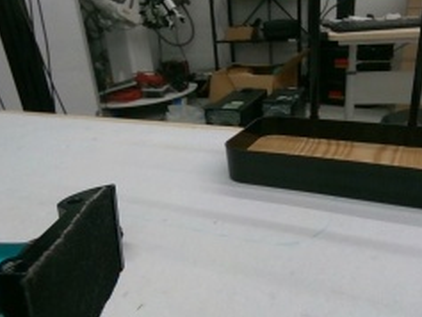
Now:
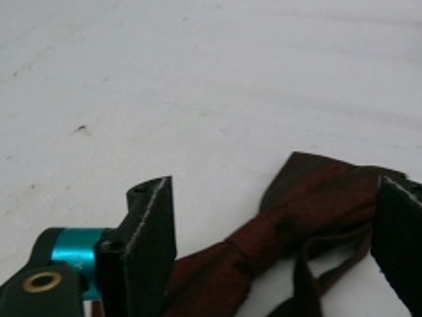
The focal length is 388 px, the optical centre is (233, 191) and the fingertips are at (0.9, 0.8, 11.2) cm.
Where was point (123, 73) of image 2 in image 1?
[0, 179]
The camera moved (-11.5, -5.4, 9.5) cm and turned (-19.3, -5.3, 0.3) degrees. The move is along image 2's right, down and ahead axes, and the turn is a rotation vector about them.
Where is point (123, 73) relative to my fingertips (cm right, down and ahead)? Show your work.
Same point in image 1: (0, 179)
Lens distortion: small
Without the rotation = (0, 179) rotated by (19.3, 5.3, -0.3) degrees = (32, 47)
Disparity in x = 32 - 123 = -91 px
Pixels from centre = 32 - 233 = -201 px
Depth = (focal length × move right - pixels from centre × move ahead) / disparity = (388 × (-11.5) - (-201) × 9.5) / (-91) = (-4462 - (-1909.5)) / (-91) = -2552.5 / (-91) = 28.0 cm
Right of the camera = (x - centre x) × depth / focal length = (123 - 233) × 28.0 / 388 = -7.9 cm
Down from the camera = (y - centre y) × depth / focal length = (73 - 191) × 28.0 / 388 = -8.5 cm
From the fingertips = (right, down, depth) - fingertips = (-7.9, -8.5, 28.0) - (0.9, 0.8, 11.2) = (-8.8, -9.3, 16.8) cm
Between the fingers? no
